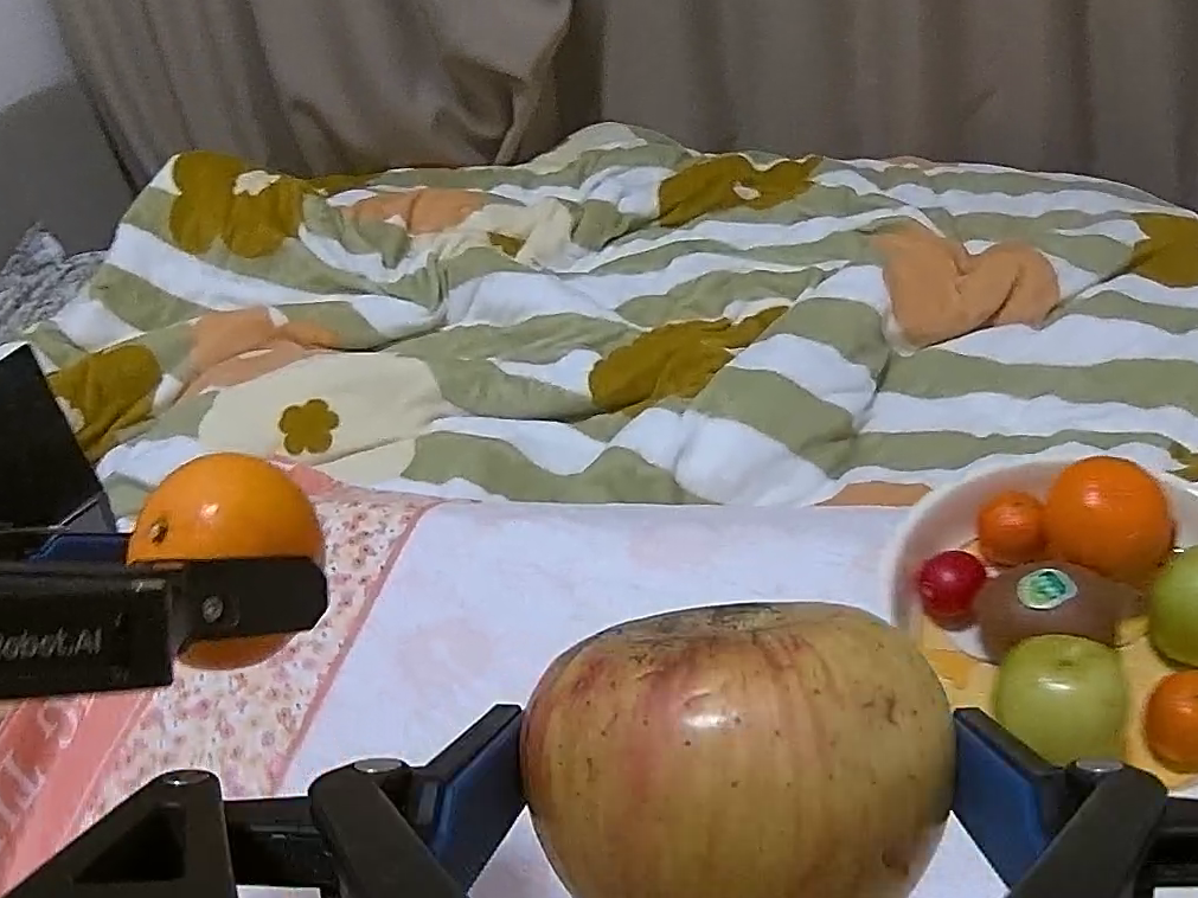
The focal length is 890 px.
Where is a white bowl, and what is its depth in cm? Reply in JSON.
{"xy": [940, 523], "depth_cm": 41.0}
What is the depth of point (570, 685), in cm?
12.6
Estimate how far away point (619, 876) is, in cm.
11.2
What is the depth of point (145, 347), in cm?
95.4
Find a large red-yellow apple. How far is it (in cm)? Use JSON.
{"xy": [735, 778], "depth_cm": 10.9}
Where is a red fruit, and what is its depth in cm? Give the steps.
Location: (953, 581)
Opposite edges: (930, 614), (966, 552)
Apparent size = √((966 − 930)² + (614 − 552)²) = 72 px
Physical size ≈ 3.2 cm
Depth = focal length × physical size / apparent size = 890 × 3.2 / 72 = 39.6 cm
